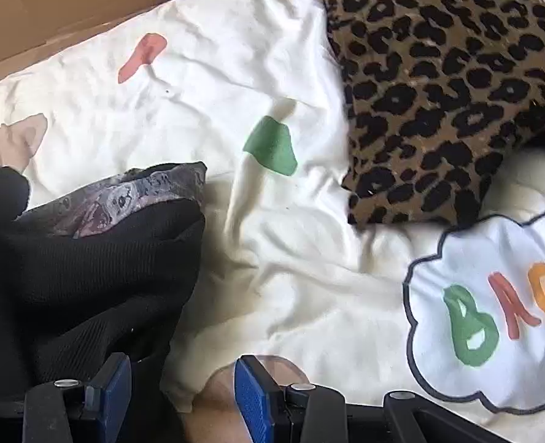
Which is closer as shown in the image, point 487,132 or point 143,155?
point 487,132

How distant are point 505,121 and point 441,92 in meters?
0.05

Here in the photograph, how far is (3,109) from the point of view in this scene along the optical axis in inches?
20.47

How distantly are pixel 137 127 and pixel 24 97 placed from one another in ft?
0.77

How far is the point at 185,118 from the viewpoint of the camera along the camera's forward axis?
15.68 inches

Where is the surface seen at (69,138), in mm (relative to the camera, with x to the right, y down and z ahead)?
(-212, -92, 439)

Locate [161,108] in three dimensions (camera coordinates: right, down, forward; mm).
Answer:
(-103, -110, 416)

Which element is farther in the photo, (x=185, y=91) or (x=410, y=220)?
(x=185, y=91)

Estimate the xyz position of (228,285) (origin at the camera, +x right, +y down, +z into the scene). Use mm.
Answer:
(-29, 43, 299)

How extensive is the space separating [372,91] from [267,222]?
0.386 feet

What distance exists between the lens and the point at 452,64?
0.28 m

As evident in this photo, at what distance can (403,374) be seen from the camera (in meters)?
0.24

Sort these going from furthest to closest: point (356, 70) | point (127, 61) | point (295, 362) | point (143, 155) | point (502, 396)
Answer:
1. point (127, 61)
2. point (143, 155)
3. point (356, 70)
4. point (295, 362)
5. point (502, 396)

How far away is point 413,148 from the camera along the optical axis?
288 millimetres

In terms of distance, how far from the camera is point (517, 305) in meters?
0.24

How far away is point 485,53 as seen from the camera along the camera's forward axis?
27.5 cm

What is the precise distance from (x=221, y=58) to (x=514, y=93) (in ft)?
0.92

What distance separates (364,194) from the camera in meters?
0.28

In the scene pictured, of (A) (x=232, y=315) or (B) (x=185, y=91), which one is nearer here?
(A) (x=232, y=315)

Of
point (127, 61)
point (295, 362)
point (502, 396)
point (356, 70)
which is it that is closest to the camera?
point (502, 396)

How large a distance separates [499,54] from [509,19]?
3.5 cm

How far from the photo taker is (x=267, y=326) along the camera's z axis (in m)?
0.28

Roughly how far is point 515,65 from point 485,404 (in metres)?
0.22
